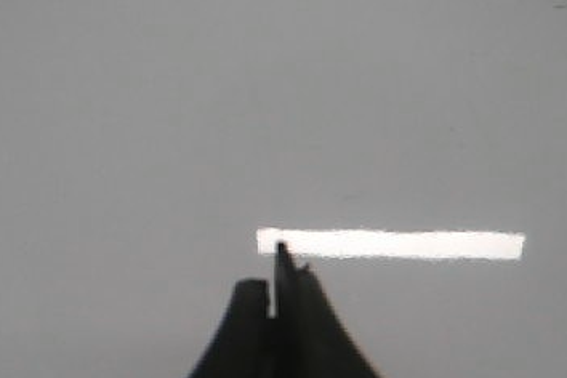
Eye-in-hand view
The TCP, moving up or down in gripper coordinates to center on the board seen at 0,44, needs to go 25 millimetres down.
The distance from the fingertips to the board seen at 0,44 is 292 millimetres.
